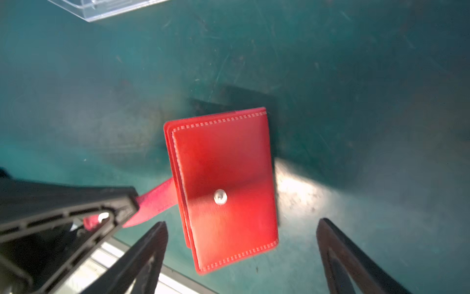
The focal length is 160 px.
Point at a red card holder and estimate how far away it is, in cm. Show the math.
Location: (219, 150)
Endpoints: (214, 114), (237, 260)
Size in pixels = √((237 − 214)² + (260 − 114)²) = 148 px
True size ≈ 10.3 cm
Depth = focal length × true size / size in pixels = 160 × 10.3 / 148 = 11.1 cm
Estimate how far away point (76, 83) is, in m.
0.194
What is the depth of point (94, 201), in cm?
9.7
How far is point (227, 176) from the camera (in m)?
0.115
